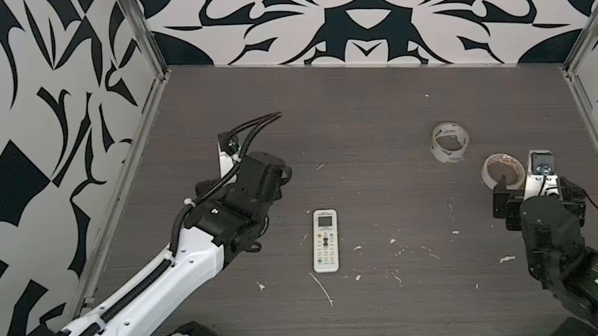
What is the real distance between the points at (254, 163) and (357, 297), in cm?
39.3
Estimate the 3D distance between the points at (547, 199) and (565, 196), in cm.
18.1
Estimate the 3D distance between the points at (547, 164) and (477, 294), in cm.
34.8
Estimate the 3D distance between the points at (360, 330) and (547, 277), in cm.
36.7
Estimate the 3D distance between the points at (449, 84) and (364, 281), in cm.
62.3
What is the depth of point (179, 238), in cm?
53.9
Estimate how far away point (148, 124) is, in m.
1.174
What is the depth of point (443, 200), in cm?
97.4
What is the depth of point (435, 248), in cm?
90.5
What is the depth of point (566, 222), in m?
0.553
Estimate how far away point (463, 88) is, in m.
1.225
